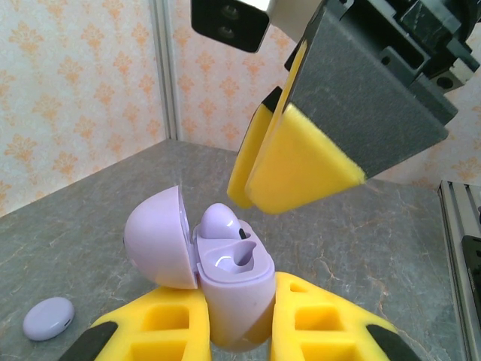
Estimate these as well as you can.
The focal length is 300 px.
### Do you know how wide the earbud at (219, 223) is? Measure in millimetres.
Approximately 12 millimetres.

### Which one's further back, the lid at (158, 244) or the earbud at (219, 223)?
The earbud.

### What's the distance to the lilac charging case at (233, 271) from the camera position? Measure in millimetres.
I'd say 79 millimetres.

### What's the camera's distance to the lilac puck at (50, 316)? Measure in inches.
I'd estimate 12.8 inches.

